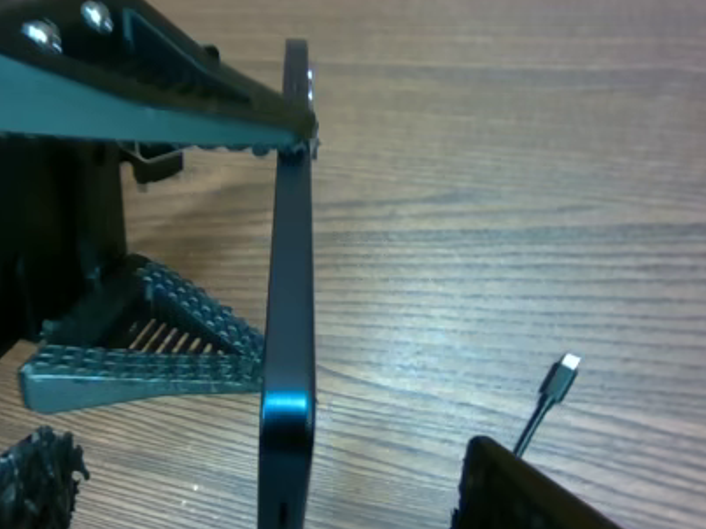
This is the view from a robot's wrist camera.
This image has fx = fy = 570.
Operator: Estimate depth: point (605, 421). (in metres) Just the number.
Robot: 0.329
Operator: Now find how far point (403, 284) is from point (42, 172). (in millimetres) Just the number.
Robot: 239
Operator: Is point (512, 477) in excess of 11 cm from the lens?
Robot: No
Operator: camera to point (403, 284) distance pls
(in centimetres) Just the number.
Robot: 35.7
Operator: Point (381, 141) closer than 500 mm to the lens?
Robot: Yes
